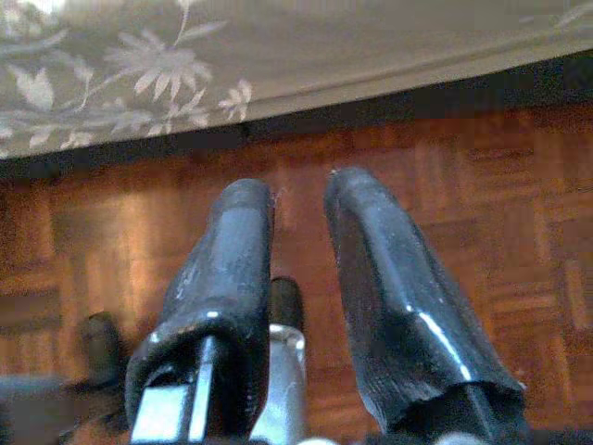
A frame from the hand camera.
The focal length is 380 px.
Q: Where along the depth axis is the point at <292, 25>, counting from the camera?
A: Roughly 0.344 m from the viewpoint.
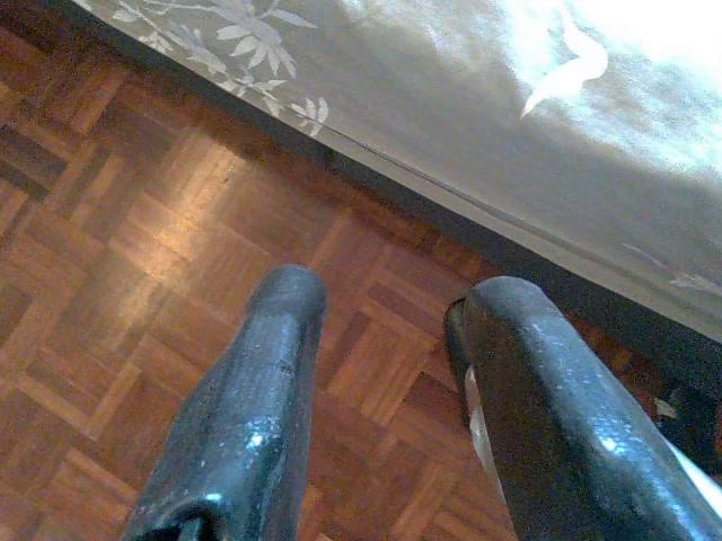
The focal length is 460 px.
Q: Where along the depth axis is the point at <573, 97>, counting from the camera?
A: Roughly 0.263 m from the viewpoint.
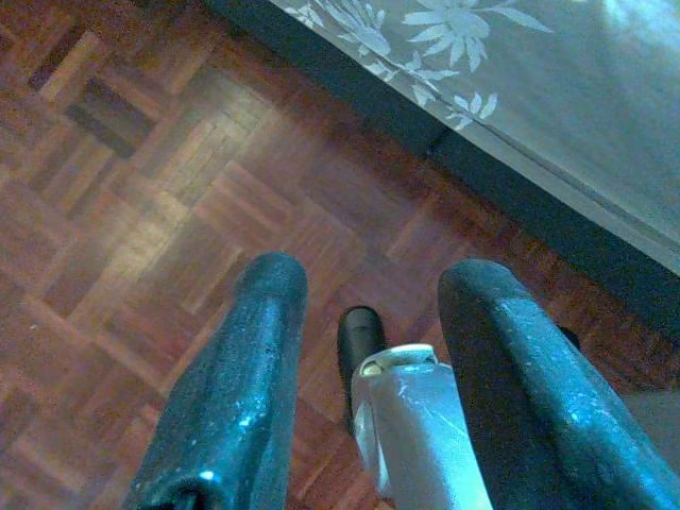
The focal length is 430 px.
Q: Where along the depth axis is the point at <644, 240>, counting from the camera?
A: Roughly 0.410 m from the viewpoint.
